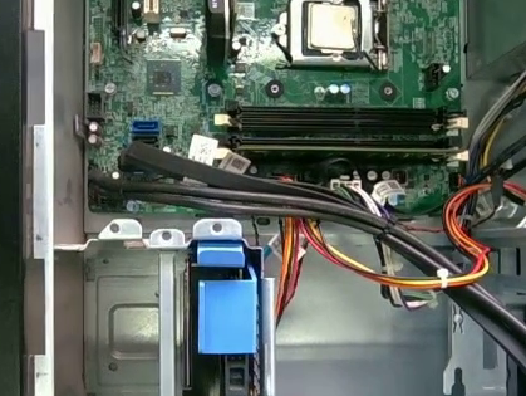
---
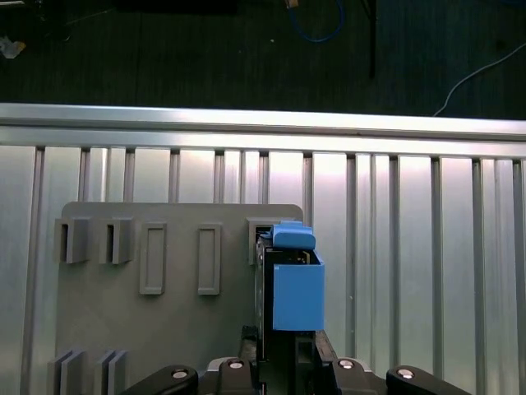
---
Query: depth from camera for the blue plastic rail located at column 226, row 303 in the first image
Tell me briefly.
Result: Depth: 17.4 cm.
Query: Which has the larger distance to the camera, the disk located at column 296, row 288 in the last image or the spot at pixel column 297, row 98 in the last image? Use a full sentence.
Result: The spot at pixel column 297, row 98 in the last image is deeper.
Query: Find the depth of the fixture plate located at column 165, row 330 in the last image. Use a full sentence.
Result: The camera is 27.1 cm from the fixture plate located at column 165, row 330 in the last image.
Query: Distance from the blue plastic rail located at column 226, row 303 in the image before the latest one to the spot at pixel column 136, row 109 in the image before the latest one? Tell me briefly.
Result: Around 18.5 cm.
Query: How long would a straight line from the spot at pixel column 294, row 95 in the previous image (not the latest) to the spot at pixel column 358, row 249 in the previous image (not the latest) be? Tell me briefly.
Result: Just about 11.3 cm.
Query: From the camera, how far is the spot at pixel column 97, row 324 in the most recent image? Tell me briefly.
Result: Close to 26.9 cm.
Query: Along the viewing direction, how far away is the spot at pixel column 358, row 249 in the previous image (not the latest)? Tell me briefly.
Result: I'd say 34.6 cm.
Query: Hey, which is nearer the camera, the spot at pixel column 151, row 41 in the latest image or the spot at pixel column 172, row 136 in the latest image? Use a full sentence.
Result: The spot at pixel column 172, row 136 in the latest image is closer to the camera.
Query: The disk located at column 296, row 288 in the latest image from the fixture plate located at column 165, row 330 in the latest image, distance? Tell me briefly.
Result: Roughly 18.8 cm.
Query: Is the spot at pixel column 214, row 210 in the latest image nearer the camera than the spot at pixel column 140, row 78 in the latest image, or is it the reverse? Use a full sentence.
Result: The spot at pixel column 214, row 210 in the latest image is nearer.
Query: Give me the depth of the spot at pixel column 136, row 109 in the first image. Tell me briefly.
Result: 31.8 cm from the camera.
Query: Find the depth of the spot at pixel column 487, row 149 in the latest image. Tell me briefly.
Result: The depth is 30.1 cm.
